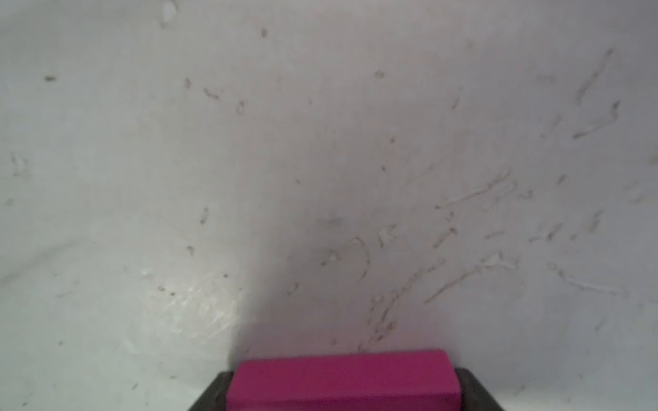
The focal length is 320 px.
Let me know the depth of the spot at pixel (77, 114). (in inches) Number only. 3.2
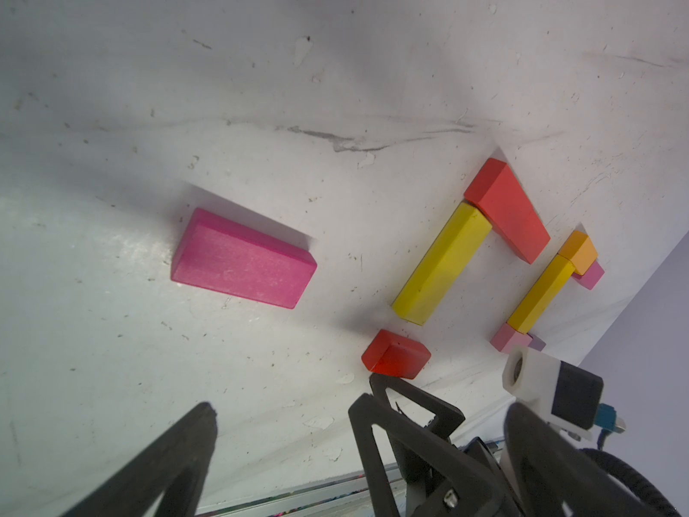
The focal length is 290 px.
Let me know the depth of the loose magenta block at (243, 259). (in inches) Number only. 5.3
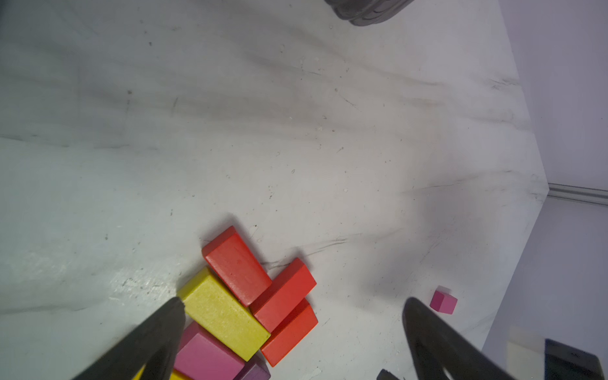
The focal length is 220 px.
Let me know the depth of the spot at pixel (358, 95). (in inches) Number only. 8.7
